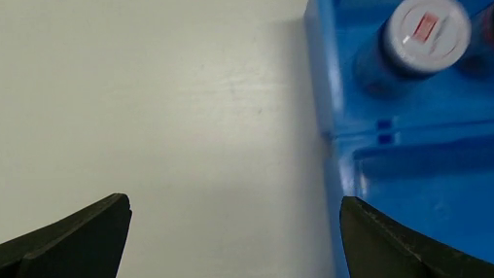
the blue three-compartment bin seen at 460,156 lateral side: Right.
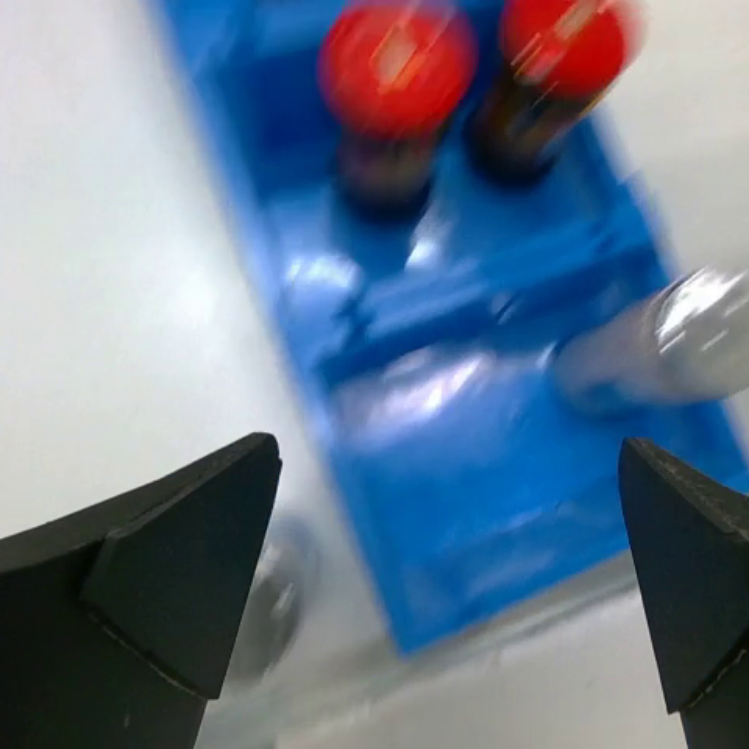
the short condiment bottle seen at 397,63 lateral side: Left.
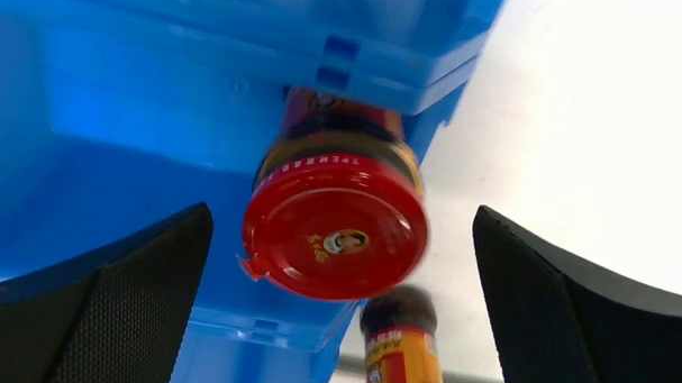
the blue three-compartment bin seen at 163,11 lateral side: Left.
